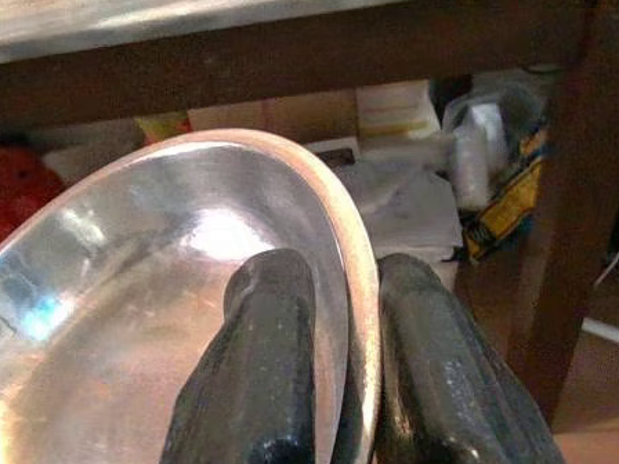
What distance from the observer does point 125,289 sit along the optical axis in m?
0.185

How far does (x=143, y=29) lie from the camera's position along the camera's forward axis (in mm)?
421

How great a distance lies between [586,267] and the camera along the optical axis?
628 mm

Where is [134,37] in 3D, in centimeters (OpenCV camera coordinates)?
(-13.3, -14.8, 42.5)

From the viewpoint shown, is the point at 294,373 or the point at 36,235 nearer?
the point at 294,373

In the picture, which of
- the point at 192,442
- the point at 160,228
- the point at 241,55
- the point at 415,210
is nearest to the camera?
the point at 192,442

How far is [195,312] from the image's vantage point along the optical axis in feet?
0.551

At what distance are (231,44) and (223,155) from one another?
321mm

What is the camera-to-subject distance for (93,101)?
0.487 meters

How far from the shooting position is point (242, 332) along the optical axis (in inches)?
2.88

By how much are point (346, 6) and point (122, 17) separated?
0.170 meters

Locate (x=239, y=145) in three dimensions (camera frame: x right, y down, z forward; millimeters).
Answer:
(-18, -22, 141)

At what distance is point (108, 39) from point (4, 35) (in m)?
0.095

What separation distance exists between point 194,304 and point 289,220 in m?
0.048

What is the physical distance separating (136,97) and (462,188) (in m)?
0.673

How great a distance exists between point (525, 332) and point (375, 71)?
0.438 metres

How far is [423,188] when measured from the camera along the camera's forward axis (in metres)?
0.958

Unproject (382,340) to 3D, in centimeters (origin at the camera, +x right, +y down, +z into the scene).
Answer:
(1.0, 1.5, 8.0)

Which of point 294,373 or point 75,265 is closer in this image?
point 294,373

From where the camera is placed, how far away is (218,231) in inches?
6.69

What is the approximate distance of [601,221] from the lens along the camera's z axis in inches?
23.03

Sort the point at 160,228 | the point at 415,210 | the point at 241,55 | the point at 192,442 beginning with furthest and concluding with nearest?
the point at 415,210 → the point at 241,55 → the point at 160,228 → the point at 192,442
